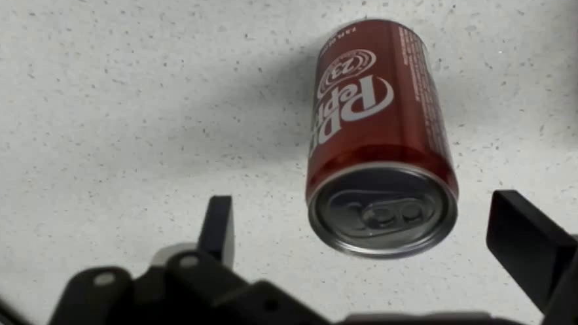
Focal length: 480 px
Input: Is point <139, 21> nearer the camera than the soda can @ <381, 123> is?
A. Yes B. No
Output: B.
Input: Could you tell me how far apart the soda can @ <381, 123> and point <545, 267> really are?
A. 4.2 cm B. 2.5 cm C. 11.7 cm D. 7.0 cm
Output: D.
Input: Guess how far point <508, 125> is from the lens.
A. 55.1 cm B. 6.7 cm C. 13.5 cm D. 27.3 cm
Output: D.
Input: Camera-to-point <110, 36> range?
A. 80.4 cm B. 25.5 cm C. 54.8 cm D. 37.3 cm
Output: B.
